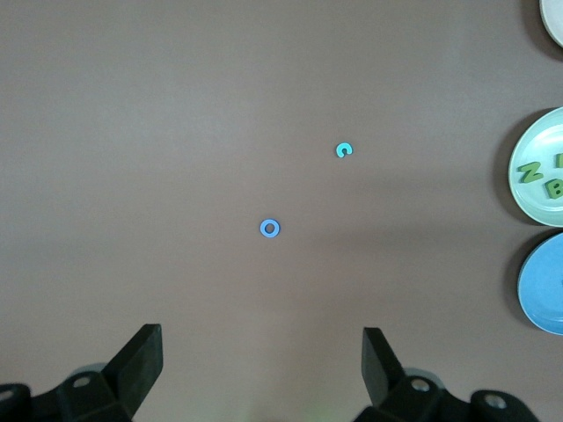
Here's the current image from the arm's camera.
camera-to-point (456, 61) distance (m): 0.54
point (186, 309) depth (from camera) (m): 0.63
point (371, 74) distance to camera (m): 0.55
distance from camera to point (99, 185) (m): 0.59
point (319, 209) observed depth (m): 0.59
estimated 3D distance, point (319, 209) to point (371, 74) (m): 0.24
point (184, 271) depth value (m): 0.62
